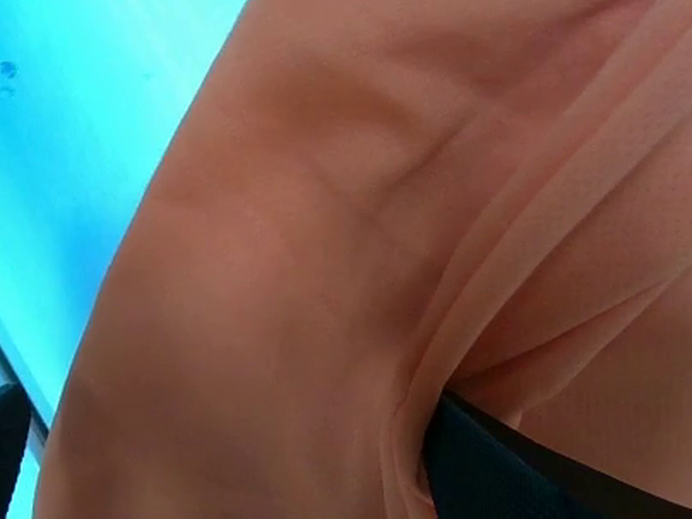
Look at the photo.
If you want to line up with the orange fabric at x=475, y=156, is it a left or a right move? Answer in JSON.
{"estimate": "right"}
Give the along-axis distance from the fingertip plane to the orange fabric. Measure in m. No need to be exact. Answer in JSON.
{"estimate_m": 0.02}
